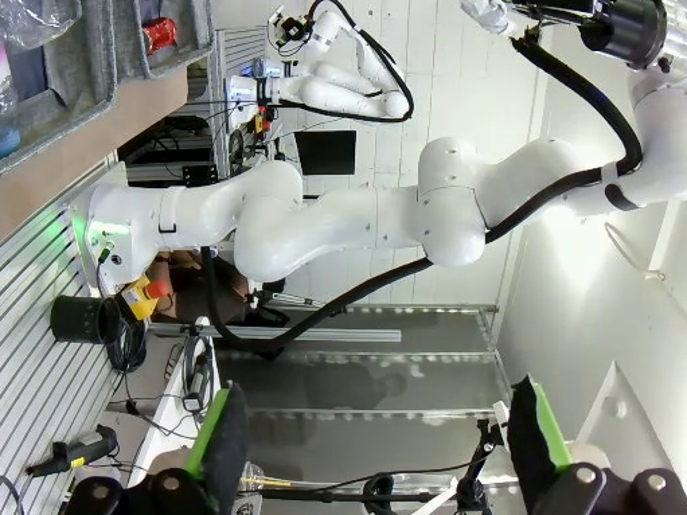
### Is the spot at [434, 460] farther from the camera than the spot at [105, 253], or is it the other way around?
spot at [434, 460]

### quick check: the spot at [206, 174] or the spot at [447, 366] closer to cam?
spot at [206, 174]

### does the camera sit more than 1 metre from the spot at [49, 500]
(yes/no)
no

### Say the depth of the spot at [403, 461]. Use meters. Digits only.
2.91

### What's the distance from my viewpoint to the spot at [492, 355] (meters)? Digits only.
3.72

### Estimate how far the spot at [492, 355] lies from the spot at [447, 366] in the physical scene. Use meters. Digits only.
0.41

